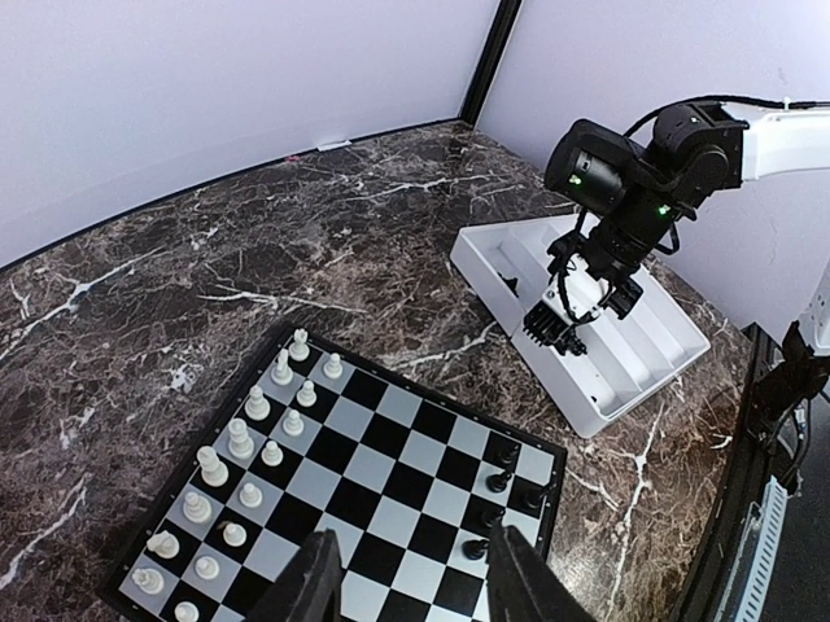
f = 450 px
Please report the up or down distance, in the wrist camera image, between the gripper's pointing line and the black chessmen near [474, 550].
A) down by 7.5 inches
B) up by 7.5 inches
A
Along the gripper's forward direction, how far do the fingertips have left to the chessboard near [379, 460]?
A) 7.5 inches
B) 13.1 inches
A
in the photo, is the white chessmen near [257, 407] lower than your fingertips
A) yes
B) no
B
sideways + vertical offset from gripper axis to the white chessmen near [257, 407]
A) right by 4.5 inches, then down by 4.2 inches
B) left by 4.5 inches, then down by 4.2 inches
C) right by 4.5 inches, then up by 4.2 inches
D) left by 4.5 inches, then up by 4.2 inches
B
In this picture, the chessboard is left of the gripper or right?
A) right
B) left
B
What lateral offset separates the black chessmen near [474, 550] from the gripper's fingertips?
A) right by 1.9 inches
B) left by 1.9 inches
A
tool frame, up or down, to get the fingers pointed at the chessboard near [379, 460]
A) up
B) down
B
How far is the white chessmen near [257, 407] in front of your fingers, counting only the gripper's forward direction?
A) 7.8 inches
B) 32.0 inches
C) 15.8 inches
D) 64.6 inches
A
